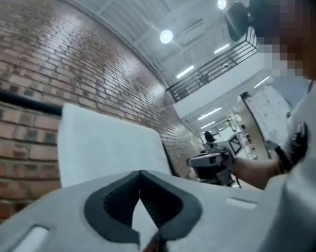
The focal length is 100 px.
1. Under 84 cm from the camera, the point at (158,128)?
no
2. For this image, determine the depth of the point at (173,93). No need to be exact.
The photo places the point at (173,93) at a depth of 383 cm.
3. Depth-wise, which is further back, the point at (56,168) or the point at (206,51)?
Comparing the point at (56,168) with the point at (206,51), the object at greater depth is the point at (206,51).
